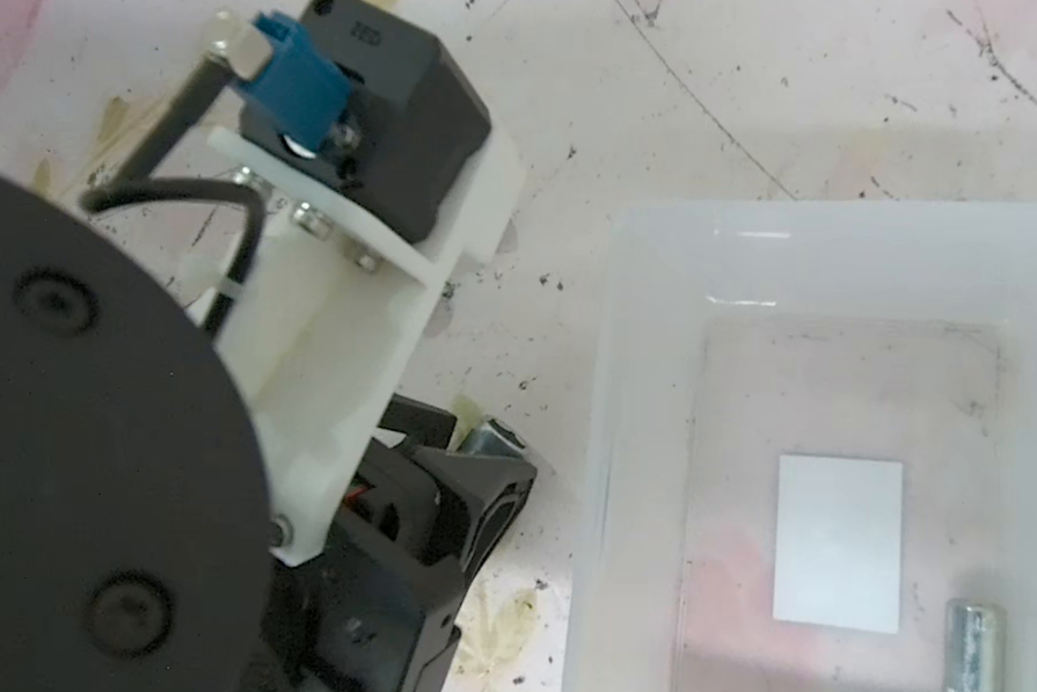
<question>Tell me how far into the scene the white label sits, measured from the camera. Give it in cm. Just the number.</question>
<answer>23.0</answer>
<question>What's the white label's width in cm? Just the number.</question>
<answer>3.6</answer>
